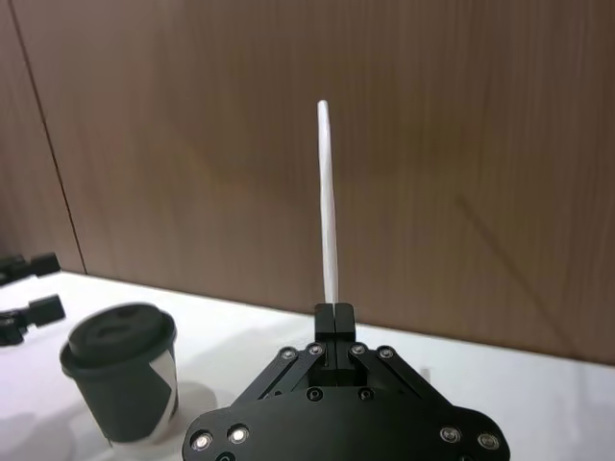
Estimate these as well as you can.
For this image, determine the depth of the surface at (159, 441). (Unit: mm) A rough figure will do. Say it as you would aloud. three hundred five millimetres
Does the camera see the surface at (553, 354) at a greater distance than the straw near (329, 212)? yes
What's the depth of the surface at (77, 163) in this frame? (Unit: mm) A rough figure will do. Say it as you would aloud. five hundred seventy-eight millimetres
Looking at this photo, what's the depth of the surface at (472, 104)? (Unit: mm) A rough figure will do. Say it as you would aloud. three hundred forty-seven millimetres
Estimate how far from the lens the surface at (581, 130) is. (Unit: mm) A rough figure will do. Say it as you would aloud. three hundred twenty-four millimetres
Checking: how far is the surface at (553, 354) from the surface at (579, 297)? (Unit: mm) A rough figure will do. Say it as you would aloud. seventy-eight millimetres
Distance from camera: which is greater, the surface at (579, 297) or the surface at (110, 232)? the surface at (110, 232)
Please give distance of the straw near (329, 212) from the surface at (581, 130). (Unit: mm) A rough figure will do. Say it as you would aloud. two hundred seventy-two millimetres
